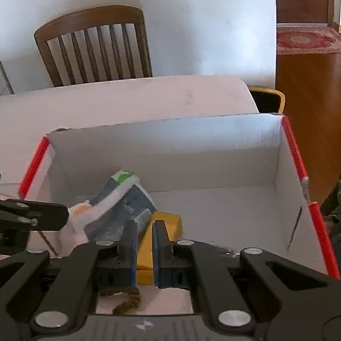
What's the spatial distance between the bag at <121, 196> and the wooden chair at <96, 46>? Roughly is fine. roughly 101 centimeters
Is the surface at <338, 0> nearer to the camera than the bag at <121, 196>, or the other way round? the bag at <121, 196>
What distance separates the surface at <63, 301> from the camera? Roughly is fine. roughly 6 centimeters
At what distance from the camera does the wooden chair at <96, 46> appear? Roughly is fine. roughly 117 centimeters
For this image, determine the depth of the surface at <56, 13>. Roughly is fine. roughly 114 centimeters
